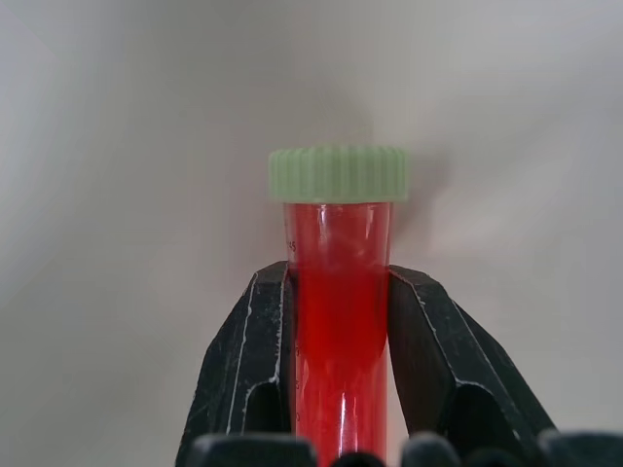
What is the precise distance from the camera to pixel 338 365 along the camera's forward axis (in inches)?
3.60

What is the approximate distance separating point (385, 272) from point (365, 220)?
0.051 ft

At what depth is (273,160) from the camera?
0.293 ft

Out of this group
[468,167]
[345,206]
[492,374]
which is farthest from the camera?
[468,167]

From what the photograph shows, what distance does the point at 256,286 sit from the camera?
8.0 cm

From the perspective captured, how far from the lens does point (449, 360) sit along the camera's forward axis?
6.2cm

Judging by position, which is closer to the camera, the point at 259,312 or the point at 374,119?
the point at 259,312

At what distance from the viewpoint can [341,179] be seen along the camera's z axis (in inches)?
3.17

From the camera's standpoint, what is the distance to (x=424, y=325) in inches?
2.71

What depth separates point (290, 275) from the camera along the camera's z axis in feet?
0.30

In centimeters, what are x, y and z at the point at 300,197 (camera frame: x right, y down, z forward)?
(-0.2, -0.8, 8.4)

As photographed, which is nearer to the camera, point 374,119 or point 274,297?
point 274,297

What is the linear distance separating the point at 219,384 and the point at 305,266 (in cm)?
3.7

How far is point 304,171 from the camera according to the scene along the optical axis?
0.268 feet

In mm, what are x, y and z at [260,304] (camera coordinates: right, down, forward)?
(-9, 13, 73)

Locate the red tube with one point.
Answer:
(341, 322)

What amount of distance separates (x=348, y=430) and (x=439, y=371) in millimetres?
45
